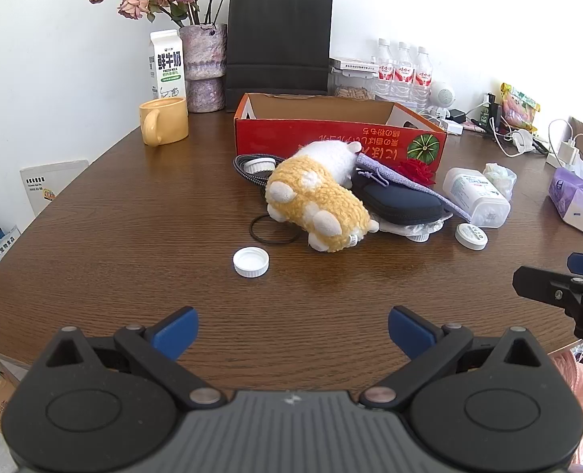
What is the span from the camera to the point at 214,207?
1.084 ft

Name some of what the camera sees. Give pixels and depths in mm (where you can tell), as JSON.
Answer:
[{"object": "white bottle cap", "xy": [250, 262], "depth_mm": 247}, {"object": "table", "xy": [115, 208], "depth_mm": 326}, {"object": "black ring", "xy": [273, 230]}]

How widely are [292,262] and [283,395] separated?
0.667ft

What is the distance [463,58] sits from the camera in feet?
2.289

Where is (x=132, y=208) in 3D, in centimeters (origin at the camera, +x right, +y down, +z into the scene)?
(-19.2, -3.4, 32.5)

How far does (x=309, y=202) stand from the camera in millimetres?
255

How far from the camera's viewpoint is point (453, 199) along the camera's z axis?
1.155ft

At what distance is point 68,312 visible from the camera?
196 mm

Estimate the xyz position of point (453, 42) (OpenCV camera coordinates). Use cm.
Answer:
(49.2, -59.2, 67.1)

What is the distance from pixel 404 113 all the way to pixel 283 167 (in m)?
0.412

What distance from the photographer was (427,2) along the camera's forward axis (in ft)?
1.983

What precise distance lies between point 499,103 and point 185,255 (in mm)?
998

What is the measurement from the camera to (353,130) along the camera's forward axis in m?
0.398

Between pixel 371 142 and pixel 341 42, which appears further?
pixel 341 42

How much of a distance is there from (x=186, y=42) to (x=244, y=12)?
6.25 inches

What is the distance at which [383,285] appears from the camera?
24.3 centimetres

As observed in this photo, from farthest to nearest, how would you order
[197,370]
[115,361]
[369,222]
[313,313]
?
[369,222]
[313,313]
[197,370]
[115,361]

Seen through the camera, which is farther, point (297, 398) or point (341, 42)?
point (341, 42)
